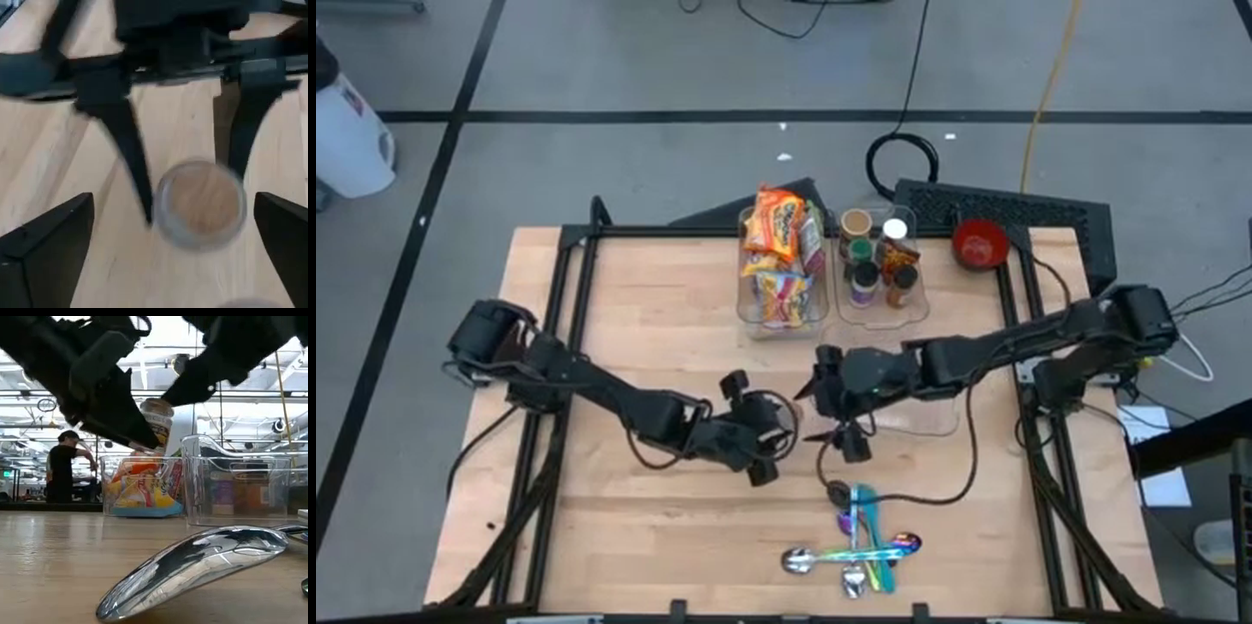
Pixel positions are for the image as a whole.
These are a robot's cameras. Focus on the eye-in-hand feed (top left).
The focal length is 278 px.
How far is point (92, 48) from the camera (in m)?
0.38
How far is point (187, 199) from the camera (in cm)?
11.7
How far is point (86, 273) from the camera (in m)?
0.23
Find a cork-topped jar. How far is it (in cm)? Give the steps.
Position in the image: (201, 204)
Endpoints: (153, 204), (245, 204)
Apparent span = 245 - 153 = 92 px
Physical span ≈ 3.9 cm
Distance from the camera = focal length * physical span / apparent span = 278 * 3.9 / 92 = 11.8 cm
